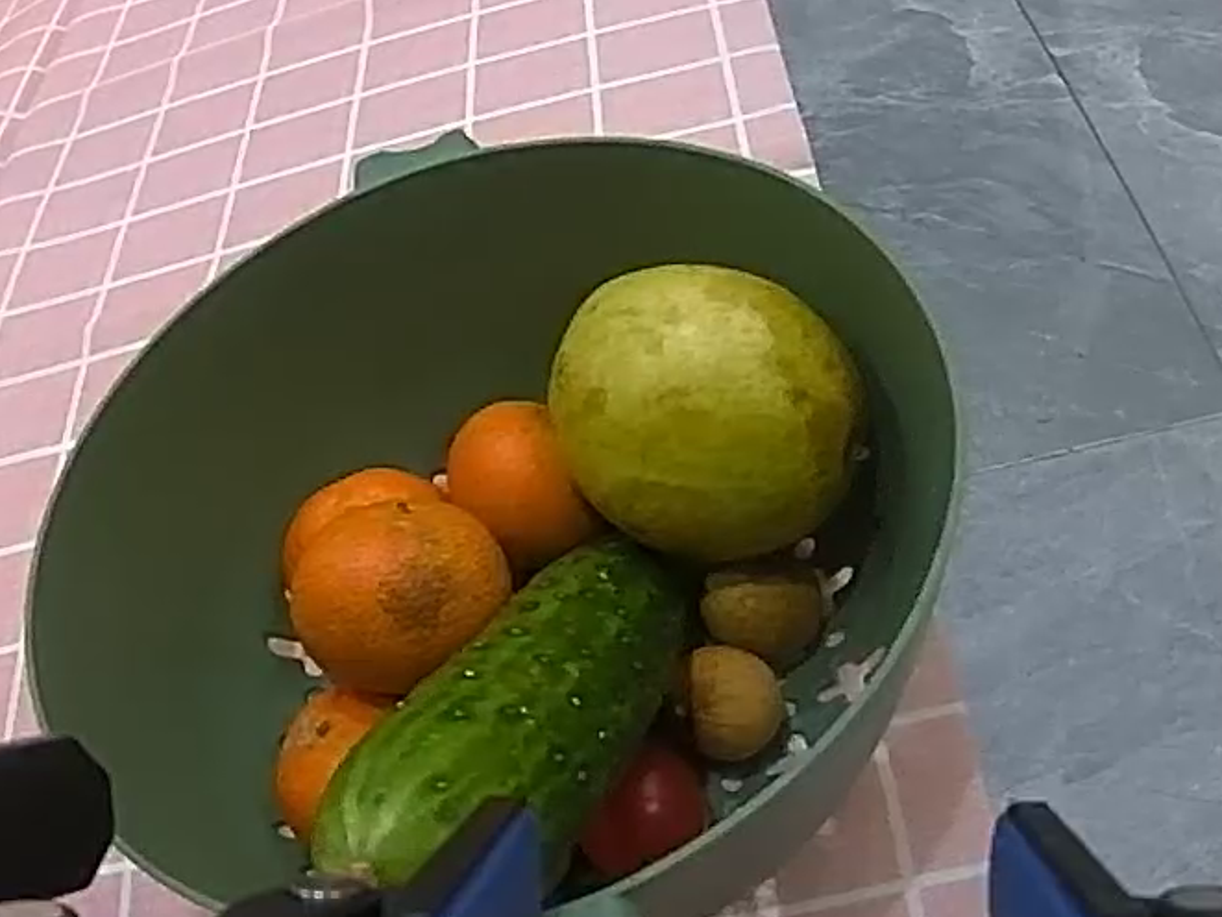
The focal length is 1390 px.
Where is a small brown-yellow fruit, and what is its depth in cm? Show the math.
Location: (733, 696)
Endpoints: (735, 649), (735, 764)
Apparent size = 764 − 649 = 115 px
Real size ≈ 2.5 cm
Depth = focal length × real size ÷ apparent size = 1390 × 2.5 ÷ 115 = 30.2 cm
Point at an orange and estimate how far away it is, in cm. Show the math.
Location: (394, 586)
Endpoints: (309, 655), (474, 519)
Apparent size = √((474 − 309)² + (655 − 519)²) = 214 px
Real size ≈ 4.5 cm
Depth = focal length × real size ÷ apparent size = 1390 × 4.5 ÷ 214 = 29.2 cm
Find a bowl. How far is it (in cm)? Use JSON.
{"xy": [424, 294], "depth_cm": 33.0}
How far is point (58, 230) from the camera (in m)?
0.48
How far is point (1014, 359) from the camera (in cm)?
91.2
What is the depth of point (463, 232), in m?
0.33
